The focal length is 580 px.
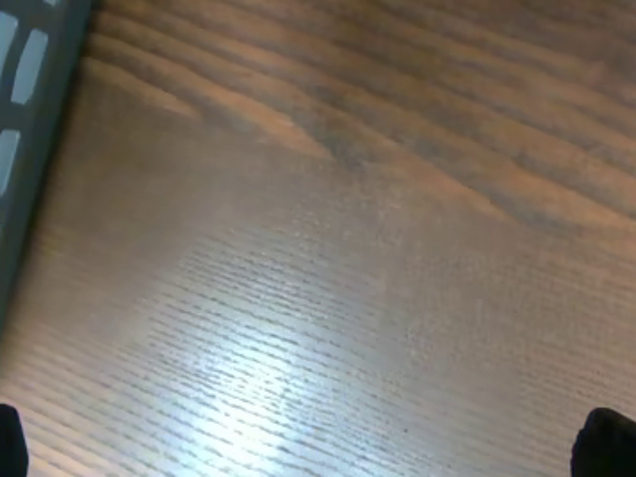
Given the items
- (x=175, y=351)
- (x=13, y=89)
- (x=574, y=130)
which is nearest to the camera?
(x=13, y=89)

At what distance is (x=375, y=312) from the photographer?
251 mm

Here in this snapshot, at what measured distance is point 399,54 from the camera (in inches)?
9.48

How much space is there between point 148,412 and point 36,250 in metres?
0.09

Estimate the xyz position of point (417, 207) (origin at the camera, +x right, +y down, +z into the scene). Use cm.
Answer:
(4.2, -1.3, 24.5)

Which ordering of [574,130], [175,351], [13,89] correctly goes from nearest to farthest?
[13,89], [574,130], [175,351]

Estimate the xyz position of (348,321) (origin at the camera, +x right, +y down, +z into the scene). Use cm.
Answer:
(1.3, 3.6, 25.2)

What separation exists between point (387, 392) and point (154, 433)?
0.11 metres

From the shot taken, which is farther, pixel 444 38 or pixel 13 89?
pixel 444 38

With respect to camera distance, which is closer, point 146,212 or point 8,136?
point 8,136

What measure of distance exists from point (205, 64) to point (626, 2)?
0.565 feet

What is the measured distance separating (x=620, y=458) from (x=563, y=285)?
169 mm

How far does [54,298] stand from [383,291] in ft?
0.49

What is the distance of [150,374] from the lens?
0.858ft

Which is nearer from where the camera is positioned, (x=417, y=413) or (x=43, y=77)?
(x=43, y=77)

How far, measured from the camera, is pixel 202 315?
0.26 metres

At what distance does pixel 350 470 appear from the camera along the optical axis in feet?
0.84

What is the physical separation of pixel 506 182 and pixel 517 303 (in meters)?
0.05

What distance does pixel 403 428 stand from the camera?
0.832ft

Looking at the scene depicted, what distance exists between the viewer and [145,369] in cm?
26.2

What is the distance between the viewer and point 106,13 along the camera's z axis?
0.25m

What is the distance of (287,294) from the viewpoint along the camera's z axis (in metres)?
0.25

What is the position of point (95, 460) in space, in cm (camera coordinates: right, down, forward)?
(-10.5, 10.5, 26.8)
